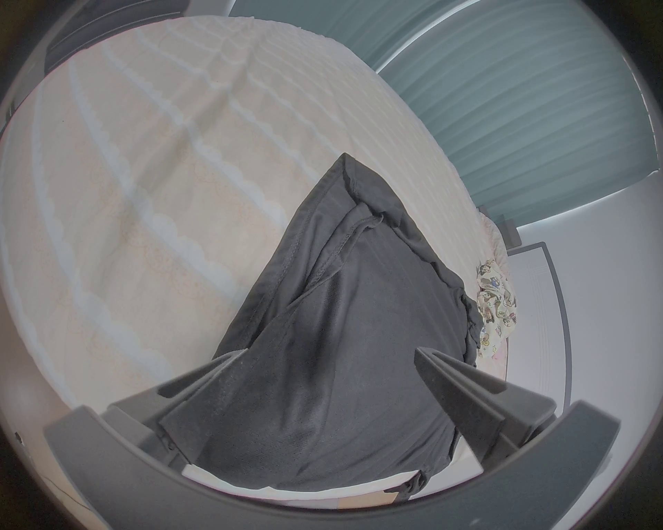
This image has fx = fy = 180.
Prompt: Of point (292, 227) and point (471, 147), which one is farther from the camera?
Response: point (471, 147)

Prompt: Please tell me the depth of point (445, 305) as seen from the camera. I need it in cm. Digits only.
Response: 31.2

Prompt: Tell me how far into the scene point (229, 226) sits, measured from the camera. I need it in cm. Digits only.
Response: 13.1

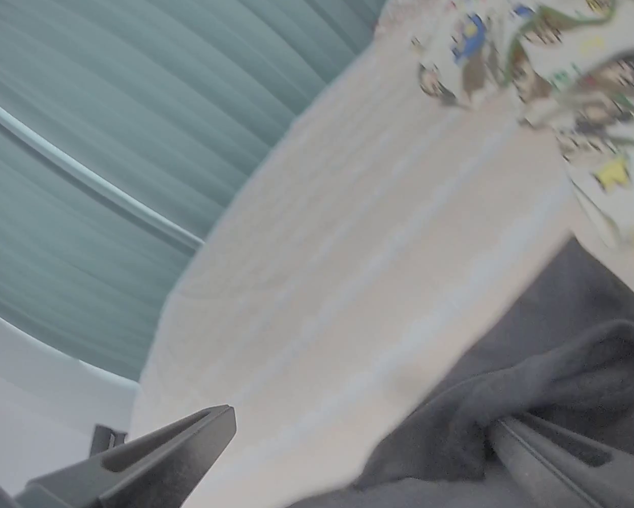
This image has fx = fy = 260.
Prompt: Of point (429, 222) and point (257, 205), which one is farther from the camera?
Response: point (257, 205)

Prompt: Please tell me the depth of point (552, 268) as seen from the camera. I need it in cm. Digits only.
Response: 10.4

Prompt: Tell me how far into the scene point (183, 379) sits, measured from the camera. I need it in cm. Digits only.
Response: 46.9

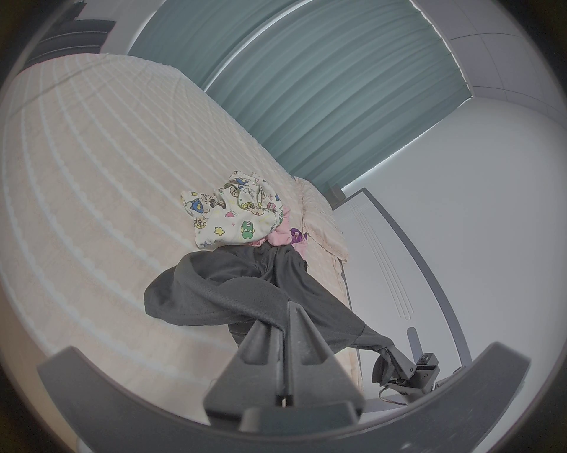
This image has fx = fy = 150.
Prompt: Of point (319, 182) and point (181, 350), which one is farther from the camera?
Response: point (319, 182)

Prompt: Please tell me the depth of point (333, 99) as seen from the camera. I need it in cm. Digits only.
Response: 114.0

Prompt: Tell me how far into the scene point (185, 224) sits, measured from the camera. I need it in cm. Digits only.
Response: 32.0

